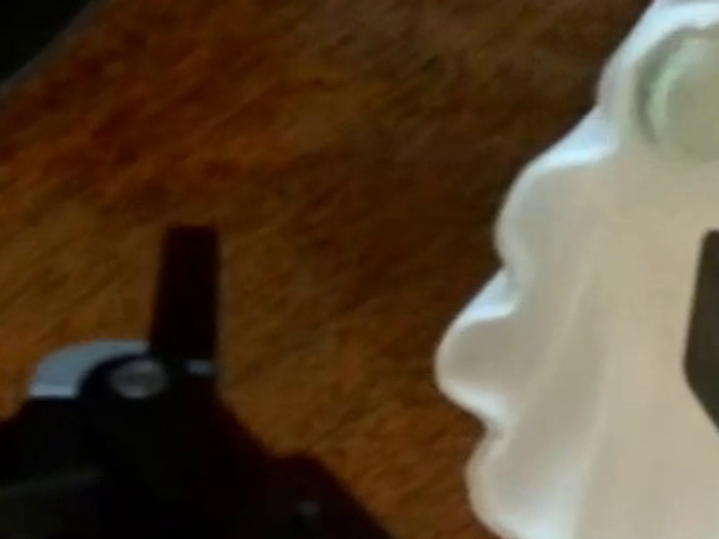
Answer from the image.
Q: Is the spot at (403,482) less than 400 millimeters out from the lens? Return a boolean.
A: true
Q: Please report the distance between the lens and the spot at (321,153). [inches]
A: about 7.6 inches
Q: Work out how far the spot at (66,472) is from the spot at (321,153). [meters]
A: about 0.087 meters
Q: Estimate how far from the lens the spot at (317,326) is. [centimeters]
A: about 20.3 centimeters
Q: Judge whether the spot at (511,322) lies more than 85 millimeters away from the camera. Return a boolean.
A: true
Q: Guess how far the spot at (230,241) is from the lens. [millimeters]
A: about 193 millimeters
